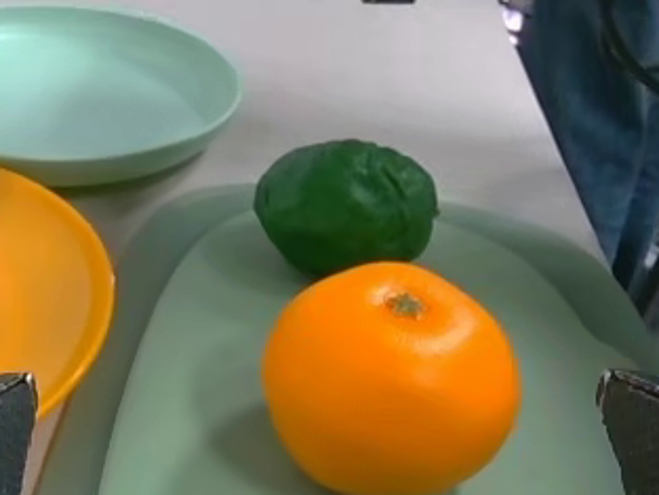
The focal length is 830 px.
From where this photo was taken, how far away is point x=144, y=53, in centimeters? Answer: 50
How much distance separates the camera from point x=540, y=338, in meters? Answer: 0.33
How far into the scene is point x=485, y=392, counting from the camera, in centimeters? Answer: 23
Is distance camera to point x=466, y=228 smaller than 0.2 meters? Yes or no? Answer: no
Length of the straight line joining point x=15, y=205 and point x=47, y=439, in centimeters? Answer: 12
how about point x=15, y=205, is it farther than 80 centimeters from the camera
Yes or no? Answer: no
